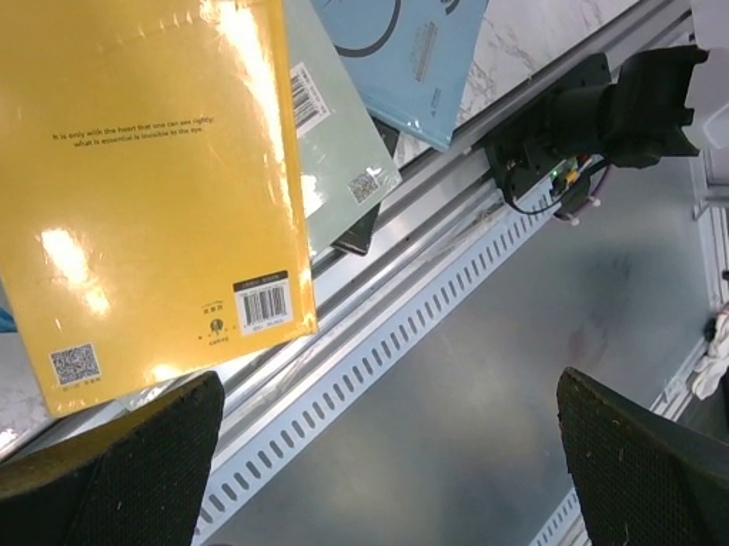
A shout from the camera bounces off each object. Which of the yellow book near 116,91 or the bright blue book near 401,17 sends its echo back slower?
the bright blue book

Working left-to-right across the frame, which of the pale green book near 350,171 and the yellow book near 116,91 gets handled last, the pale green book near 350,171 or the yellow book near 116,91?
the pale green book

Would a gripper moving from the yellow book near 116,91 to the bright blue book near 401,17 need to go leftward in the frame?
no

